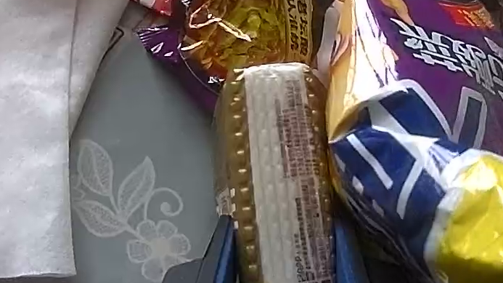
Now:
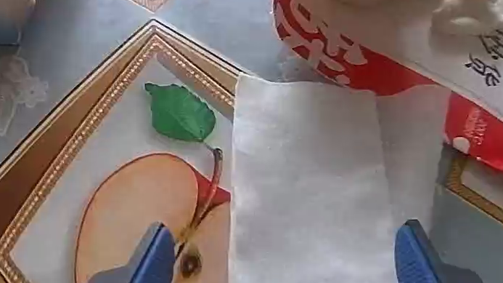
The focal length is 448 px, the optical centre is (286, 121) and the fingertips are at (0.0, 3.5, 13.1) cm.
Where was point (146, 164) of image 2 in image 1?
out of view
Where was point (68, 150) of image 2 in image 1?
out of view
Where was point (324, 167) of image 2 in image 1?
[27, 12]
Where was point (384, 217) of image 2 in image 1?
[64, 43]
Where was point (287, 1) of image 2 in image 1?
out of view
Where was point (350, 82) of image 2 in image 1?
out of view
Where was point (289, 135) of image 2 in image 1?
out of view
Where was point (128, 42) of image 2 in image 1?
out of view
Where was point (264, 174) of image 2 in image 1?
out of view
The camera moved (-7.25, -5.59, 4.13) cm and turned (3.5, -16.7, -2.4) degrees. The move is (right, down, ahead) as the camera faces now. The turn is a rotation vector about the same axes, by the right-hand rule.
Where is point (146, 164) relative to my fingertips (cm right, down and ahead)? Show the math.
Same point in image 1: out of view, so can't triangulate
Depth ≈ 14.8 cm
Right of the camera ≈ -4.8 cm
Down from the camera ≈ 1.5 cm
From the fingertips = (right, down, depth) − fingertips = (-4.8, 1.5, 14.8) − (0.0, 3.5, 13.1) = (-4.8, -2.0, 1.7) cm
Between the fingers? no
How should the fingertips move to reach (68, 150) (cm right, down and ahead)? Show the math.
Same point in image 1: out of view, so can't triangulate
Depth ≈ 14.5 cm
Right of the camera ≈ -7.7 cm
Down from the camera ≈ 1.0 cm
From the fingertips = (right, down, depth) − fingertips = (-7.7, 1.0, 14.5) − (0.0, 3.5, 13.1) = (-7.7, -2.5, 1.4) cm
Between the fingers? no
